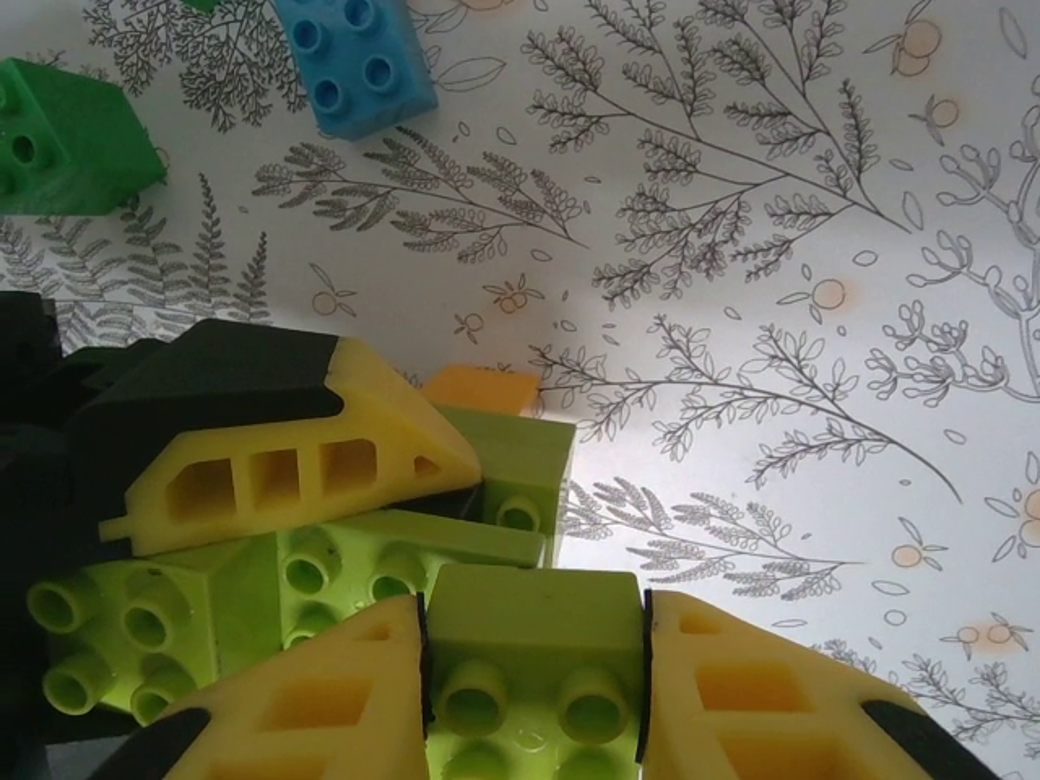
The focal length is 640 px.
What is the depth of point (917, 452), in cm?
19.4
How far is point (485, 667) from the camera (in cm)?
8.3
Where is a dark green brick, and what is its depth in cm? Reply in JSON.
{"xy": [65, 147], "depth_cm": 17.5}
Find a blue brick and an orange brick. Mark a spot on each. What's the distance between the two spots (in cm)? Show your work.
Blue brick: at (350, 56), depth ≈ 17.3 cm
Orange brick: at (480, 392), depth ≈ 18.8 cm
Gap in the image plane ≈ 9.9 cm
Depth gap = 18.8 − 17.3 = 1.5 cm
Straight-line distance = √(gap in the image plane² + depth gap²) = √(9.9² + 1.5²) = 10.0 cm
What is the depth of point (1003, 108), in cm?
16.7
